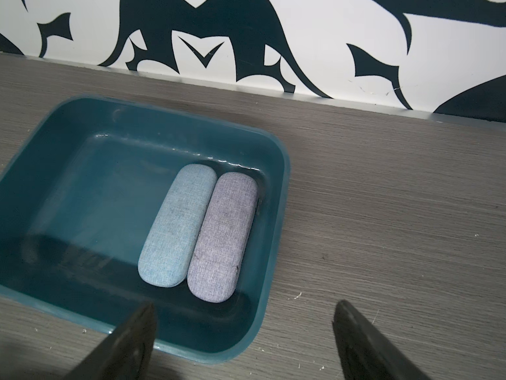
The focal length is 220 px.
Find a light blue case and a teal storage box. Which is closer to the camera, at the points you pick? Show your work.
Light blue case: at (171, 239), depth ≈ 26.5 cm
Teal storage box: at (55, 231), depth ≈ 30.8 cm
Comparison: 26.5 < 30.8
Answer: light blue case
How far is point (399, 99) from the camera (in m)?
0.404
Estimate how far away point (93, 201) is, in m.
0.328
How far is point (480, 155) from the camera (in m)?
0.357
